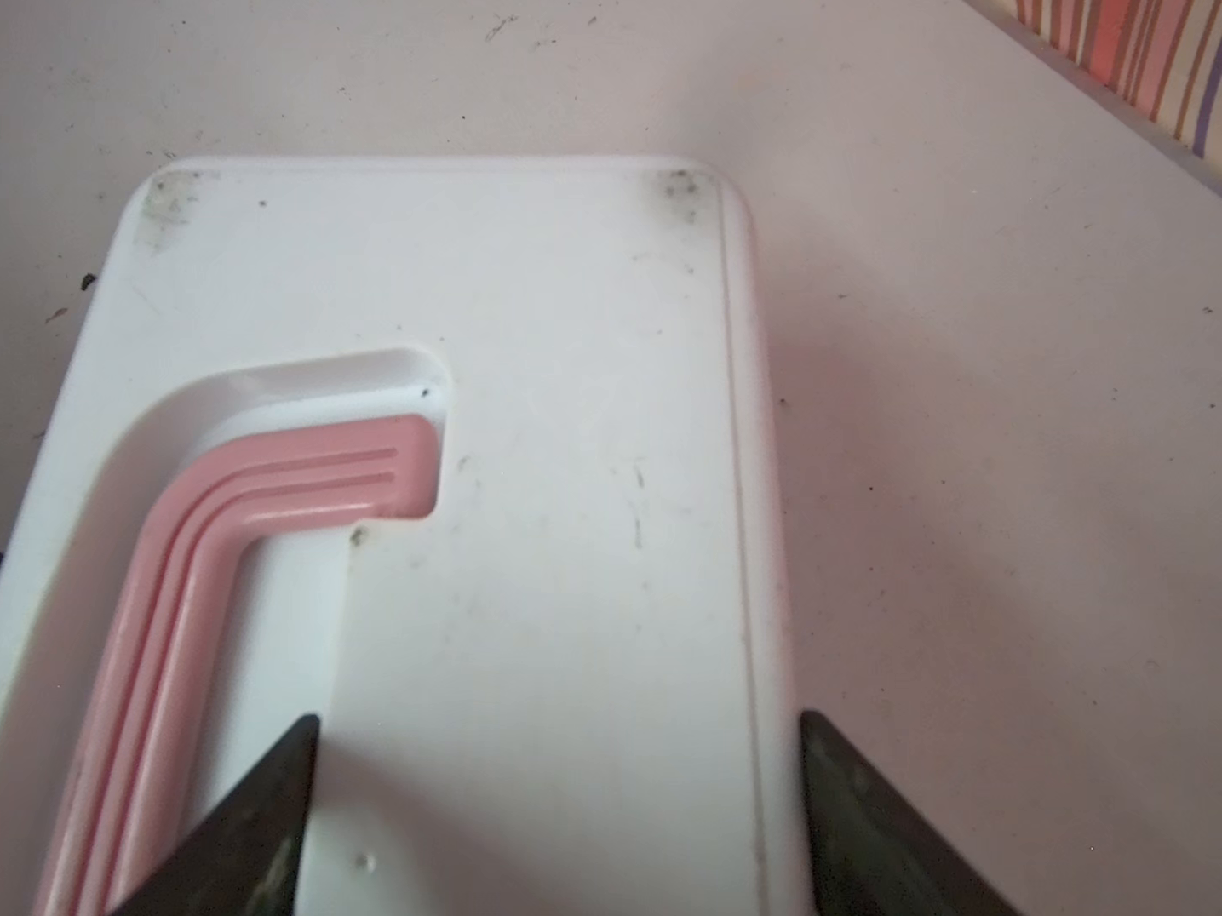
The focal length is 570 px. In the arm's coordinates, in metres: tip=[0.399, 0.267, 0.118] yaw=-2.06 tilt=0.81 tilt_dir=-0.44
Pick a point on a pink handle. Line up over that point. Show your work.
Pink handle: at (188, 585)
Spot straight below the gripper: (542, 746)
Error right in the picture ≈ -0.058 m
Error up in the picture ≈ 0.024 m
Picture right, in the arm's axes = (cos(yaw), sin(yaw)) = (cos(-2.06), sin(-2.06)) = (-0.470, -0.883)
Picture up, in the arm's axes = (-sin(yaw), cos(yaw)) = (0.883, -0.470)
Move = error right × picture right + error up × picture up = -0.058 × (-0.470, -0.883) + 0.024 × (0.883, -0.470) = (0.048, 0.040) m
Target = tip + move = (0.399, 0.267) + (0.048, 0.040) = (0.447, 0.307) m
Distance to move = √(0.048² + 0.040²) = 0.062 m
Lined up before moving (within 0.02 m)? 0.062 ≥ 0.02, so no
